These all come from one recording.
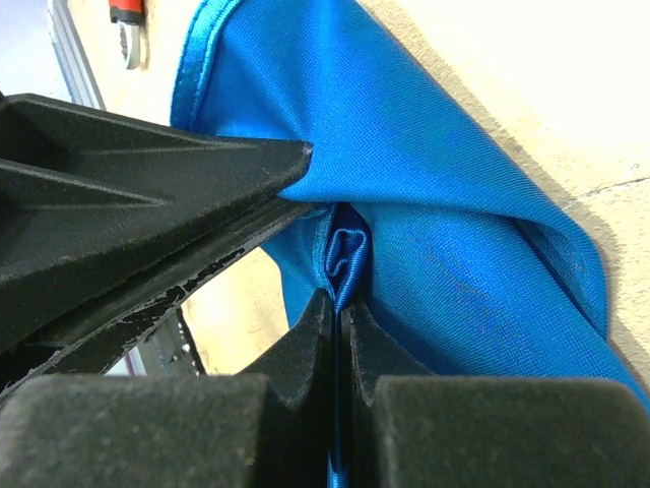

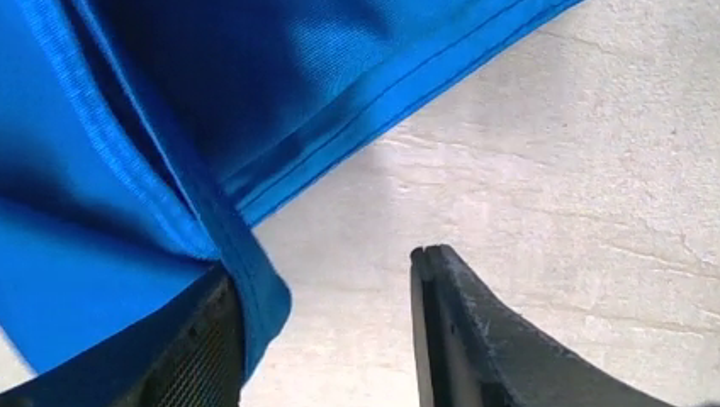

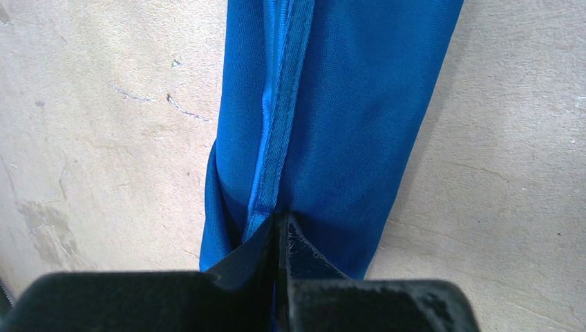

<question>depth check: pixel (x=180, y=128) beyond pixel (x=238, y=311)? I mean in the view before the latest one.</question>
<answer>yes</answer>
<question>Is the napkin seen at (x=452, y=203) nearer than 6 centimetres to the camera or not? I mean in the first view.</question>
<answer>no</answer>
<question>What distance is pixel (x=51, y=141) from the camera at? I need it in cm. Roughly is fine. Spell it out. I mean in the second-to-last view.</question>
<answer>seventeen centimetres</answer>
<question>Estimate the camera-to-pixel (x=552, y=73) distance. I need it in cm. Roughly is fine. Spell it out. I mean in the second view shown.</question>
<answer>sixteen centimetres</answer>
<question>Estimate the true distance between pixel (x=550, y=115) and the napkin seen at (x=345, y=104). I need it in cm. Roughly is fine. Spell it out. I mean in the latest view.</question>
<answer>seven centimetres</answer>
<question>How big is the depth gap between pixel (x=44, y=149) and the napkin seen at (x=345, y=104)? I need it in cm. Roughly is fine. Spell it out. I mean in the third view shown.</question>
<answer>twelve centimetres</answer>
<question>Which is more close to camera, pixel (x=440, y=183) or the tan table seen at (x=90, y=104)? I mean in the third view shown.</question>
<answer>pixel (x=440, y=183)</answer>
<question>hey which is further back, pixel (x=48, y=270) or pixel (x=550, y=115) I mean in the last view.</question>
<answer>pixel (x=48, y=270)</answer>
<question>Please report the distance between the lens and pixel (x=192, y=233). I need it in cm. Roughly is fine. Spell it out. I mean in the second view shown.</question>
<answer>eighteen centimetres</answer>
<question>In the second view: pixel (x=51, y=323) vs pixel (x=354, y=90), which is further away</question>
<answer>pixel (x=51, y=323)</answer>
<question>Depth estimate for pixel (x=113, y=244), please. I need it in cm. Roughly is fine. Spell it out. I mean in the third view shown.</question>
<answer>twenty-four centimetres</answer>
